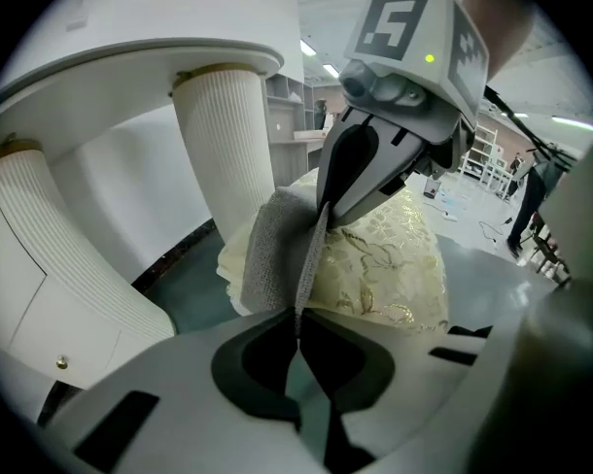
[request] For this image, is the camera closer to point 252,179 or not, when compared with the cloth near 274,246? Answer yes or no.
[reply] no
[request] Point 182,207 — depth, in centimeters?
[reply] 68.5 centimeters
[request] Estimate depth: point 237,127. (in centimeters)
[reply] 34.3 centimeters
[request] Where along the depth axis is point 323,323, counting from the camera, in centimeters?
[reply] 7.8 centimeters
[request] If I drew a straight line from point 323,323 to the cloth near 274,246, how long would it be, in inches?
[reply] 3.0 inches
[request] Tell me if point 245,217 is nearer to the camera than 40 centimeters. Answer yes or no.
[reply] no
